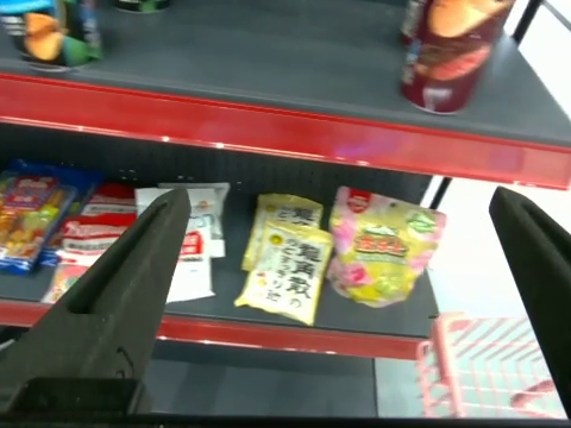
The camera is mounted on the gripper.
[request] Which is farther out, the surface at (x=353, y=287) or the surface at (x=441, y=49)? Format: JSON
[reply] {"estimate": "surface at (x=353, y=287)"}
[request] How far is the surface at (x=408, y=61) from me, looking through this camera? Answer in cm. Format: JSON
[reply] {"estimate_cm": 35.3}
[request] What's the range from the camera to the surface at (x=401, y=233)? Answer in cm. Format: JSON
[reply] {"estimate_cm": 59.5}
